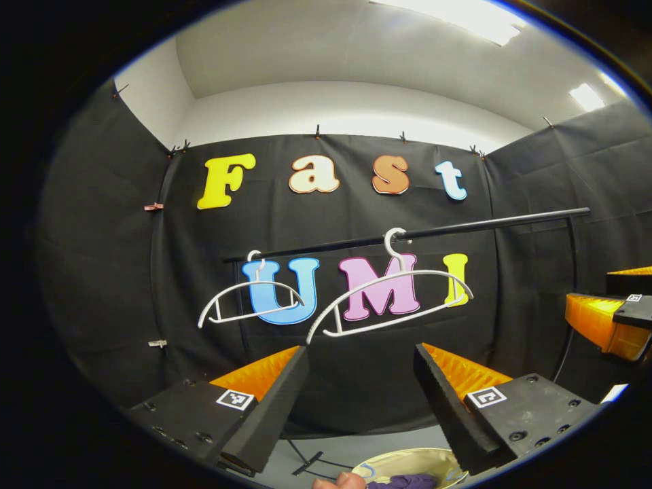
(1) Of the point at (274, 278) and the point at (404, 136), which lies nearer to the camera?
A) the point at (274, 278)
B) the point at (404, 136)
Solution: A
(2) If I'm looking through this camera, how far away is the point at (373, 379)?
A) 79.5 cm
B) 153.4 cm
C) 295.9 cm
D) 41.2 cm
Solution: A
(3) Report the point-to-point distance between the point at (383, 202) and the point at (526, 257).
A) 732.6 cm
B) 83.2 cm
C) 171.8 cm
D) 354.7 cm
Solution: B
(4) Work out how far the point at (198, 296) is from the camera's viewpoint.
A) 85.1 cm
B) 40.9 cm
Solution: A
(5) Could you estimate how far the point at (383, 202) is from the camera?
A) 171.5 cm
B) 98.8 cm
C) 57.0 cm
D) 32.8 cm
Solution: B
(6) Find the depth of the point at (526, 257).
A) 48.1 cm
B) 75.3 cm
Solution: B
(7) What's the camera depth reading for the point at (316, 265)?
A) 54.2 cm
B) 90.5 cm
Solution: B
